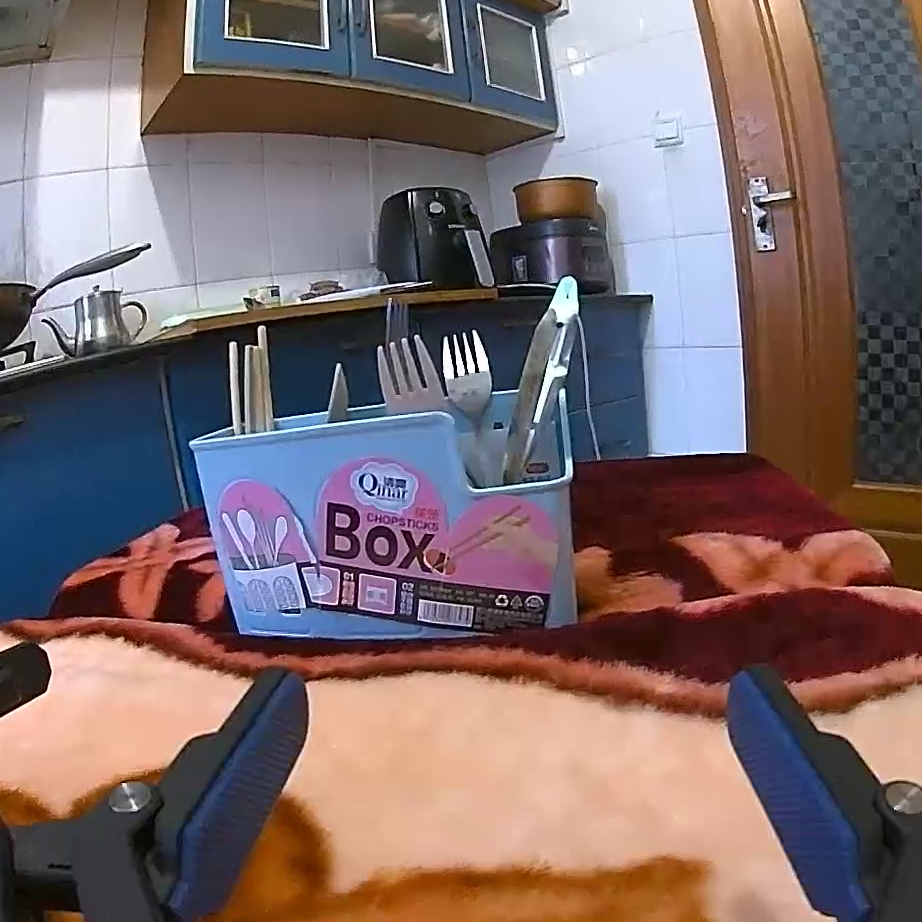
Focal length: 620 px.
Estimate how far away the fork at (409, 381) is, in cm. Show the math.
True size ≈ 3.2 cm
Edges: (400, 341), (417, 411)
Size in pixels = √((417 − 400)² + (411 − 341)²) = 72 px
Distance = focal length × true size ÷ size in pixels = 620 × 3.2 ÷ 72 = 27.6 cm
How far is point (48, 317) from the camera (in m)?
0.903
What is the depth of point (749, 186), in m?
1.205
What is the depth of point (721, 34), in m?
1.091
